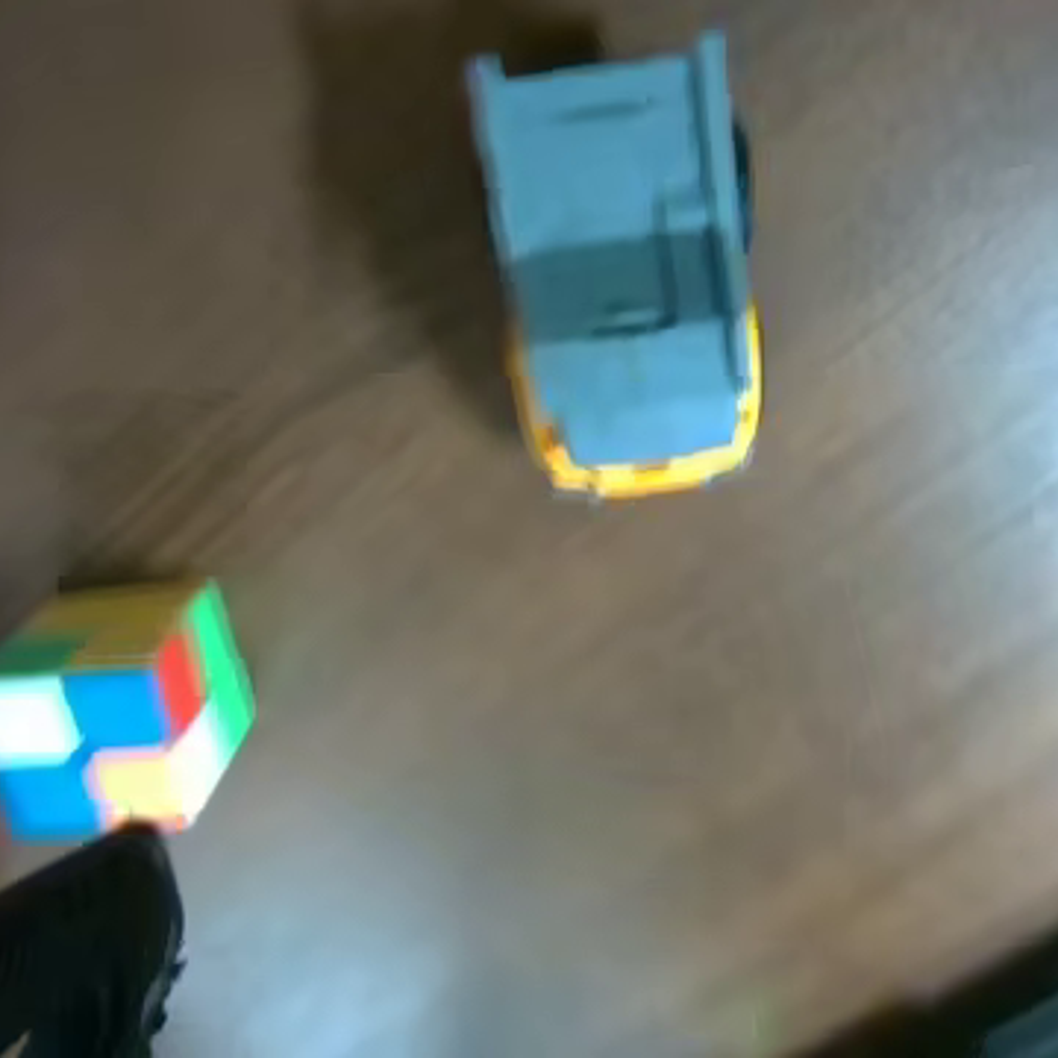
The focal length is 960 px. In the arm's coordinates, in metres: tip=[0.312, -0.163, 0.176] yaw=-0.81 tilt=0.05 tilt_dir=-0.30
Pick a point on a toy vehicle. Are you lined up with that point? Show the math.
Toy vehicle: pixel (609, 142)
Going straight down, the gripper lands at: (617, 470)
Gap right in the image ≈ -0.002 m
Gap up in the image ≈ 0.065 m
Image right, in the arm's axes = (cos(yaw), sin(yaw)) = (cos(-0.81), sin(-0.81)) = (0.689, -0.724)
Image up, in the arm's axes = (-sin(yaw), cos(yaw)) = (0.724, 0.689)
Move = gap right × image right + gap up × image up = -0.002 × (0.689, -0.724) + 0.065 × (0.724, 0.689) = (0.046, 0.046) m
New position = tip + move = (0.312, -0.163) + (0.046, 0.046) = (0.358, -0.117) m
Distance to move = √(0.046² + 0.046²) = 0.065 m
Lined up (within 0.02 m)? 0.065 ≥ 0.02, so no
